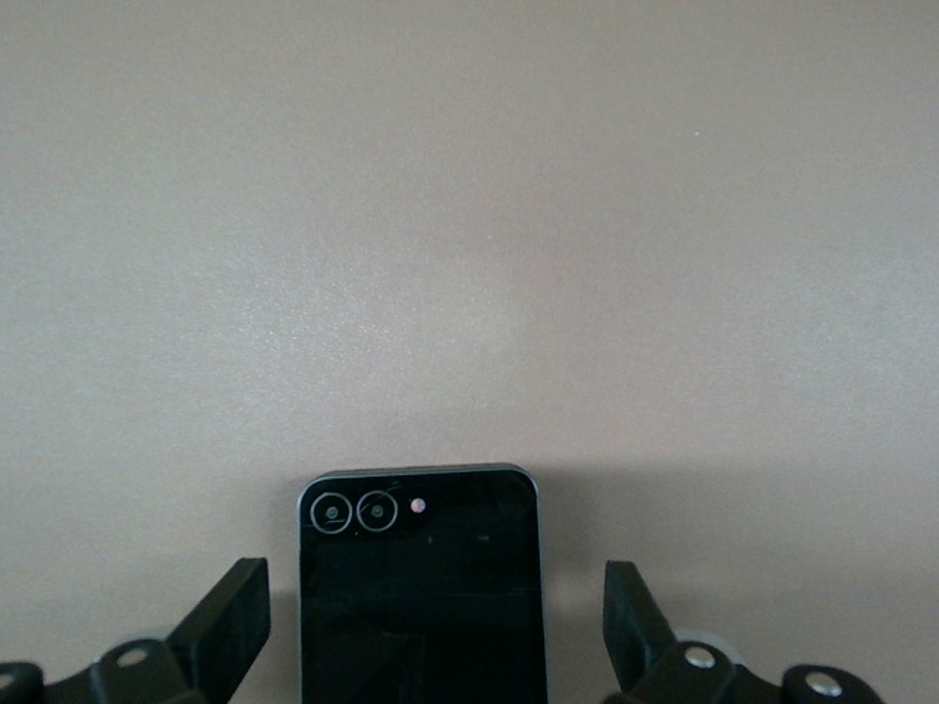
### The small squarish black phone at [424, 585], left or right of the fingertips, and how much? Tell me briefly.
Best guess: 0.3 centimeters to the left.

